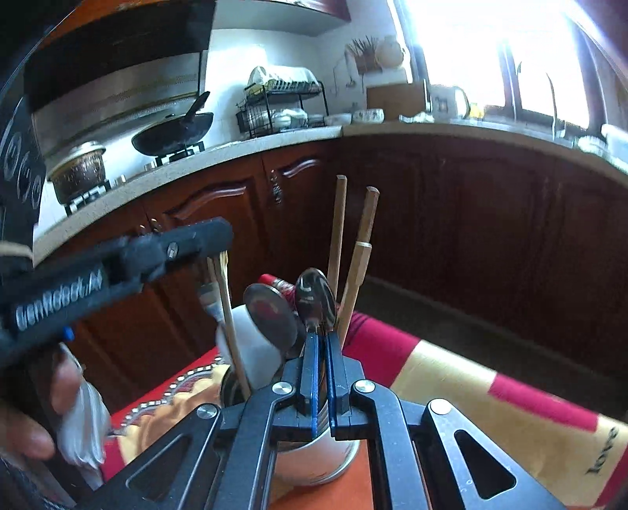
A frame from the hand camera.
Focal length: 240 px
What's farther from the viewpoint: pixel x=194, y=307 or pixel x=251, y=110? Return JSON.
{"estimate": "pixel x=251, y=110"}
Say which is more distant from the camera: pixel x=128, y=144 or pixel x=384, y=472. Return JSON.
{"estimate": "pixel x=128, y=144"}
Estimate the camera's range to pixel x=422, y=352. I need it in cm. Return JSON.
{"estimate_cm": 22.7}
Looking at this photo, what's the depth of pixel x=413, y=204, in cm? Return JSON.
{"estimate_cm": 83.1}
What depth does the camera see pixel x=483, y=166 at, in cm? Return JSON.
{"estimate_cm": 56.1}
